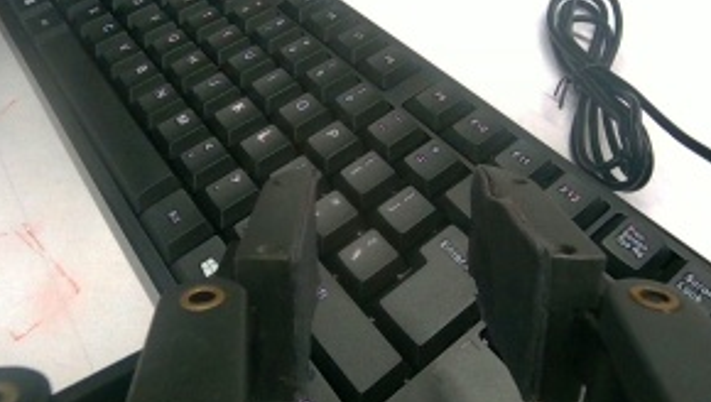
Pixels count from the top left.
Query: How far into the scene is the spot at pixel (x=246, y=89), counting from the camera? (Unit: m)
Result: Approx. 0.203 m
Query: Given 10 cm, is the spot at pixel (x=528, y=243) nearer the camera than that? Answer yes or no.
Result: Yes
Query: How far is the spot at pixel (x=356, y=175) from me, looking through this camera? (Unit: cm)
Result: Approx. 17.2 cm
